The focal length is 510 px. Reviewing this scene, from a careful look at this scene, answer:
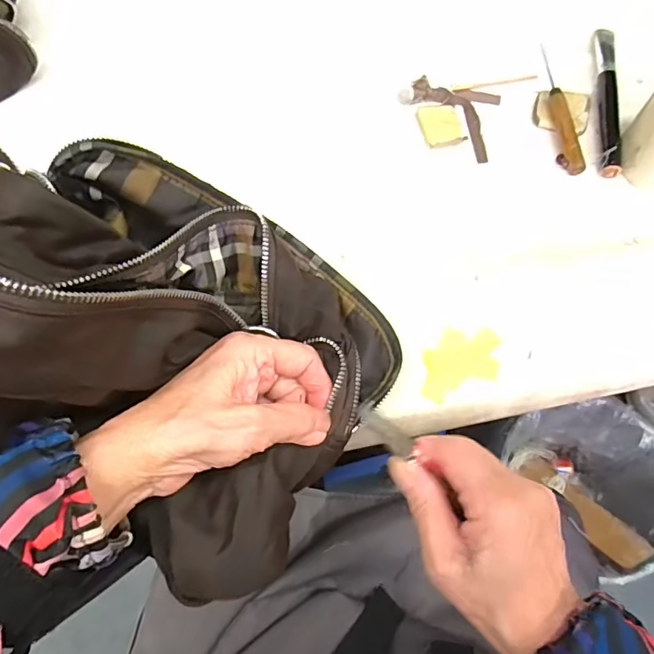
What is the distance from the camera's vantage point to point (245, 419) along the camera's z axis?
223 mm

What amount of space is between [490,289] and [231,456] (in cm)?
19.8

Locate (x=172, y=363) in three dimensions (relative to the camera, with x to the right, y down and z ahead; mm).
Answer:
(-76, 18, 249)

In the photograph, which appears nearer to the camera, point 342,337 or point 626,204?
point 342,337

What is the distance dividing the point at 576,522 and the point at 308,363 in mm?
346

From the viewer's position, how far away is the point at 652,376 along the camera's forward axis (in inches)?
12.42

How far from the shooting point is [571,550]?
1.483ft

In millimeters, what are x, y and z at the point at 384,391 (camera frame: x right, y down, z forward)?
(32, 36, 283)

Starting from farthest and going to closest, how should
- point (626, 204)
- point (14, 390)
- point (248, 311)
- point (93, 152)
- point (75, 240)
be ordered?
point (626, 204), point (248, 311), point (93, 152), point (75, 240), point (14, 390)

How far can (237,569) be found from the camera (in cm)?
25.0

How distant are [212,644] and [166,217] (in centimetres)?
29.1

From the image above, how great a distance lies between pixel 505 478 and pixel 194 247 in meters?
0.20

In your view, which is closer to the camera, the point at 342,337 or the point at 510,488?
the point at 510,488

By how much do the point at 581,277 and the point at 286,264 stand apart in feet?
0.62

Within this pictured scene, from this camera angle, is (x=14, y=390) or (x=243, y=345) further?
(x=243, y=345)

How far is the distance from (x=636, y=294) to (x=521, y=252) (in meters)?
0.07

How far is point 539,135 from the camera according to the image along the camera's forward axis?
0.38 meters

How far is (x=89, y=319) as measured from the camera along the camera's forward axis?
0.19m

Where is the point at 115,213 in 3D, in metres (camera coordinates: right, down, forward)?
(-0.114, -0.062, 0.275)

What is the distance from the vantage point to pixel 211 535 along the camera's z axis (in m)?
0.25

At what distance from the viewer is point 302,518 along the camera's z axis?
0.42m

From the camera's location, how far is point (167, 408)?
0.738 feet

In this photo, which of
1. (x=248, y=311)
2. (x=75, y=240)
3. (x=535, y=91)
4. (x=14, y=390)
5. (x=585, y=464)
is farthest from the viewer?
(x=585, y=464)
